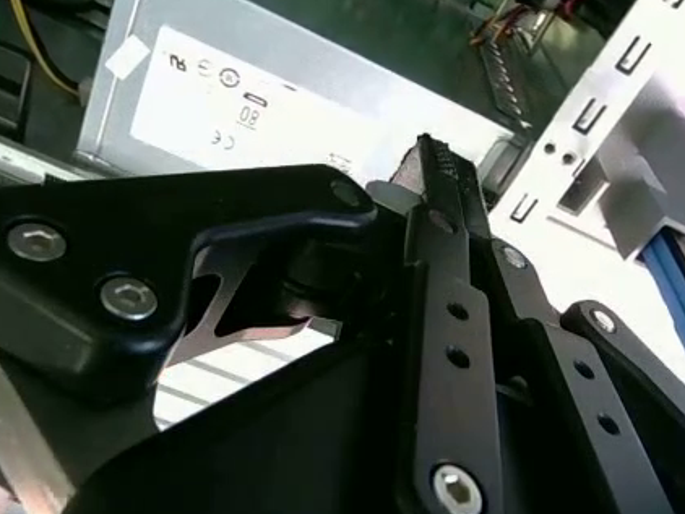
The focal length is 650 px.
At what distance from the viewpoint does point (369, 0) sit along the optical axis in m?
0.26

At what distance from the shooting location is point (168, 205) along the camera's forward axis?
0.316 ft

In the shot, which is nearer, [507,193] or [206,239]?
[206,239]

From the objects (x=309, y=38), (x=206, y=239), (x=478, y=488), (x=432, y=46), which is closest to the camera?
(x=478, y=488)

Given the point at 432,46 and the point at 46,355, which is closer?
the point at 46,355

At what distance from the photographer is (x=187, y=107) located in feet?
0.71

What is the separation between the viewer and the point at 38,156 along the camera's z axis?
0.744 feet

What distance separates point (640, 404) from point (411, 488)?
2.30 inches

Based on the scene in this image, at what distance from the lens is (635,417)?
0.10 m

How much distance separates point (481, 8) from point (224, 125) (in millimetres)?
176

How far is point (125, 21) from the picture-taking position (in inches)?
7.99

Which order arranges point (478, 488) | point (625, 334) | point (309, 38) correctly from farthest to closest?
point (309, 38), point (625, 334), point (478, 488)

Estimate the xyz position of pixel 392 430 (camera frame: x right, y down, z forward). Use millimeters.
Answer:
(6, 20, 76)

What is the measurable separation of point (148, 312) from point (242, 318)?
0.03 metres

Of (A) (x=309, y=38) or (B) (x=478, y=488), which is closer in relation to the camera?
(B) (x=478, y=488)

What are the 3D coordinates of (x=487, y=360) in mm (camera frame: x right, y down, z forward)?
(20, 14, 89)

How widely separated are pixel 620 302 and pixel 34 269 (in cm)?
43.2

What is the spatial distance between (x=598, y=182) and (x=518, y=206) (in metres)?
0.16

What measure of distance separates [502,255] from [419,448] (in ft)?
0.21

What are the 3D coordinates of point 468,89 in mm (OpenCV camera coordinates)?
(45, -60, 224)

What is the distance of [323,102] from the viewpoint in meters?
0.21

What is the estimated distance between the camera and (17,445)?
0.08m

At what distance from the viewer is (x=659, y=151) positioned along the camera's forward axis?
13.66 inches
